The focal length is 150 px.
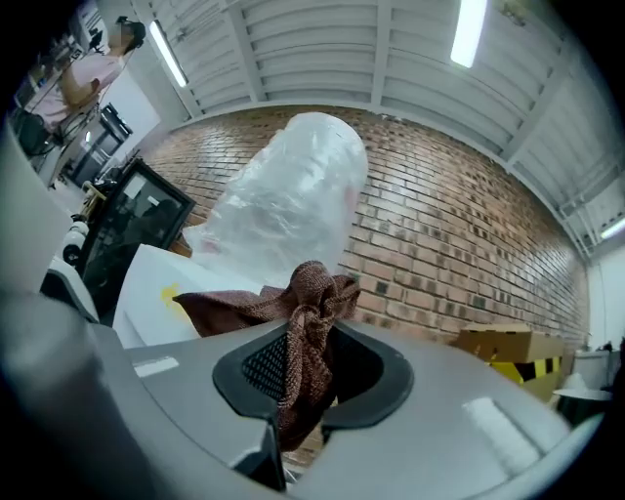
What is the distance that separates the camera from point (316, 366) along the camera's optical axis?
0.286 feet

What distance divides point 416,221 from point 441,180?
0.41 m

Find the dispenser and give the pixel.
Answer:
[147,293]

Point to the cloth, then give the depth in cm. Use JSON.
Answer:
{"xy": [308, 312], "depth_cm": 9.9}

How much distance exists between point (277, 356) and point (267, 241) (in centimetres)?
14.3

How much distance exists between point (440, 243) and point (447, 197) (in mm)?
311

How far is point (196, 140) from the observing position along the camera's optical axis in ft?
3.78

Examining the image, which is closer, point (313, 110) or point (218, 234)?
point (218, 234)

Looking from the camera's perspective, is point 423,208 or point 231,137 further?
point 231,137

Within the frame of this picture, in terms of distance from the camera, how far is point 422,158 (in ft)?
2.40

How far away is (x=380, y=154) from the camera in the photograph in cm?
75.4

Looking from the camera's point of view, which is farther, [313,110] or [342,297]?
[313,110]

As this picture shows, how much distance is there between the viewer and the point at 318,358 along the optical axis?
0.290ft

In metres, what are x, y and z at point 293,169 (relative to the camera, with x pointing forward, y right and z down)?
(0.215, -0.034, -0.120)

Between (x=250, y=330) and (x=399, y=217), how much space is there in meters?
0.69

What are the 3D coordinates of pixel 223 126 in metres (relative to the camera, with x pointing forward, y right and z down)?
(1.165, -0.985, -1.285)

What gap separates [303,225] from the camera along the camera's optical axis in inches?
8.15

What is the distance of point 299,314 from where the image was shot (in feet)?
0.32

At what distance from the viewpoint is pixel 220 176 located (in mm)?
804
